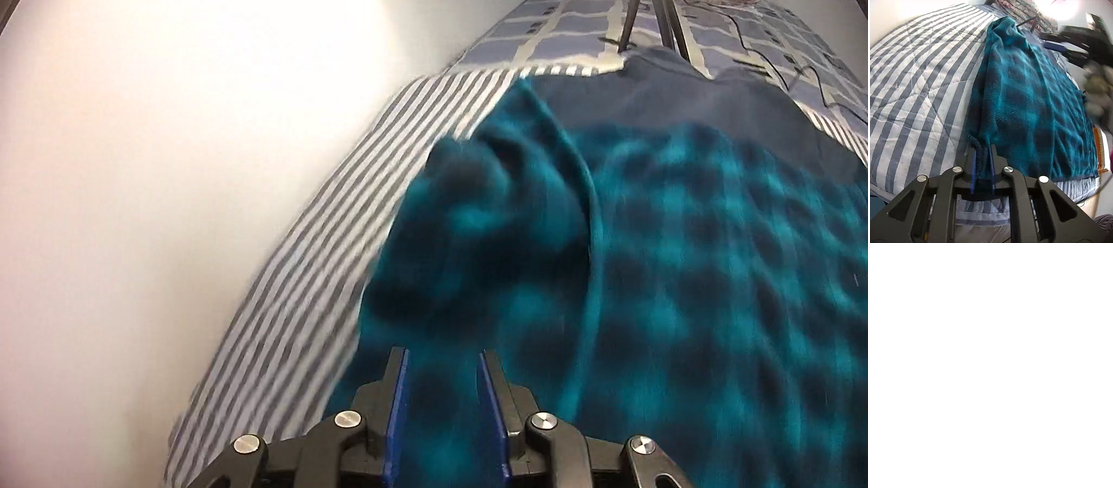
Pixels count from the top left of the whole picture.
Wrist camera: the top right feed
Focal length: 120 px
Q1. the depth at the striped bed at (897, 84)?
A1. 104 millimeters

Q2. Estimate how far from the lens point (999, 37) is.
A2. 221 millimeters

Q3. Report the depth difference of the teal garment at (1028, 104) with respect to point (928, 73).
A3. 46 millimeters

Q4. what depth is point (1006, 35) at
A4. 230 millimeters

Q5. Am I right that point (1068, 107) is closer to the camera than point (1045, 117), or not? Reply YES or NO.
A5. NO

